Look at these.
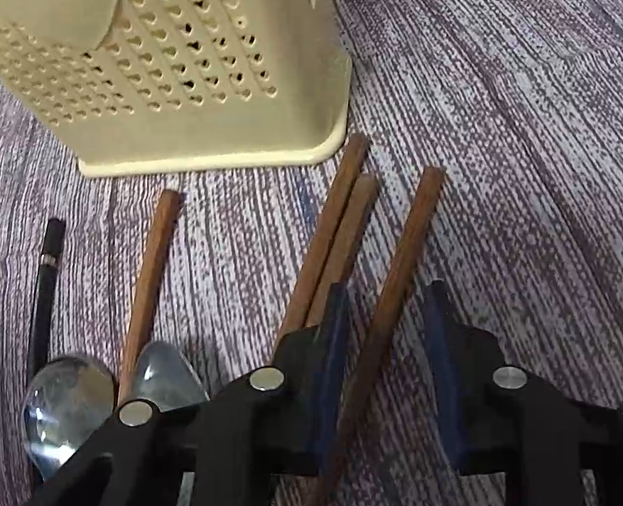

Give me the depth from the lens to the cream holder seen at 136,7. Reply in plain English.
Measured from the camera, the cream holder seen at 136,7 is 0.100 meters away.
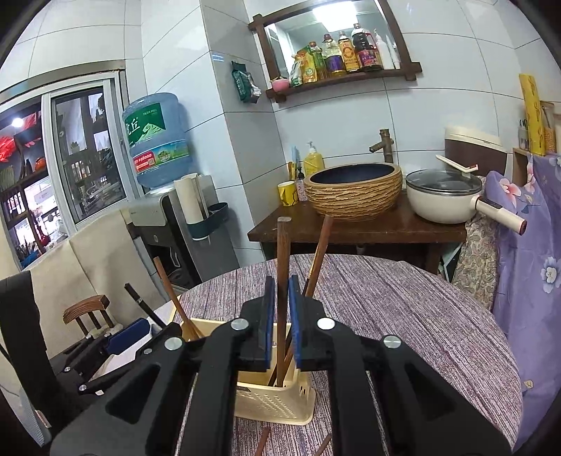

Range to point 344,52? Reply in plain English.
Point 344,52 sits 0.682 meters from the camera.
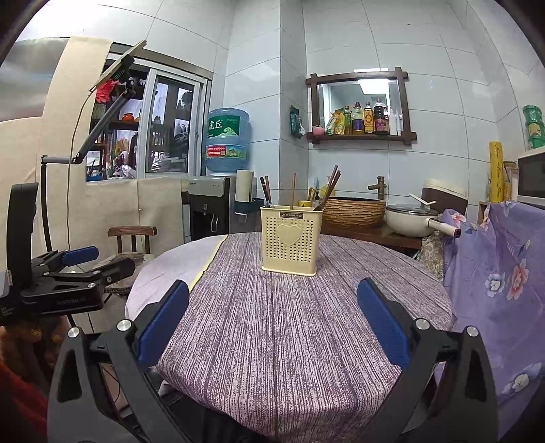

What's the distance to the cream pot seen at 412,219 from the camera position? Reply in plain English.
The cream pot seen at 412,219 sits 0.771 meters from the camera.
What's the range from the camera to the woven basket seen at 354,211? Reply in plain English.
From where the picture was taken, the woven basket seen at 354,211 is about 0.964 meters away.
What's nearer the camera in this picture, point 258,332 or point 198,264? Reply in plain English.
Of the two, point 258,332 and point 198,264, the one nearest the camera is point 258,332.
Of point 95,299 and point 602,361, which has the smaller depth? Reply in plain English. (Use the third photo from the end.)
Comparing how far point 95,299 and point 602,361 are from the camera, the nearer is point 602,361.
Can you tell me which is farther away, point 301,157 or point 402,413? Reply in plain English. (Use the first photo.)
Ranking point 301,157 and point 402,413 by depth, the farther comes out as point 301,157.
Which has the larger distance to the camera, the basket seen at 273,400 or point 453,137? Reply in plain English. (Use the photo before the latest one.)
Looking at the basket seen at 273,400 and point 453,137, the one further back is point 453,137.
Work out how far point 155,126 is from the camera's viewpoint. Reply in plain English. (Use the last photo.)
The distance between the lens and point 155,126 is 1.050 meters.
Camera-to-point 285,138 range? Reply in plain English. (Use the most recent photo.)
Seen from the camera, point 285,138 lies at a depth of 1.218 meters.
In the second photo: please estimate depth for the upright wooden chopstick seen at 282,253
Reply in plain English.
The distance from the camera to the upright wooden chopstick seen at 282,253 is 0.134 meters.
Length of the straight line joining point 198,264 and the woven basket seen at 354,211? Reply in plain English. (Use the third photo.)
Straight-line distance, point 198,264 to the woven basket seen at 354,211: 0.761 meters.
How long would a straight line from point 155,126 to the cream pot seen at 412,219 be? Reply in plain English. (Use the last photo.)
The segment joining point 155,126 and the cream pot seen at 412,219 has a length of 1.483 meters.
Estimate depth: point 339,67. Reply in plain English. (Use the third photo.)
In camera coordinates, point 339,67 has a depth of 1.230 meters.
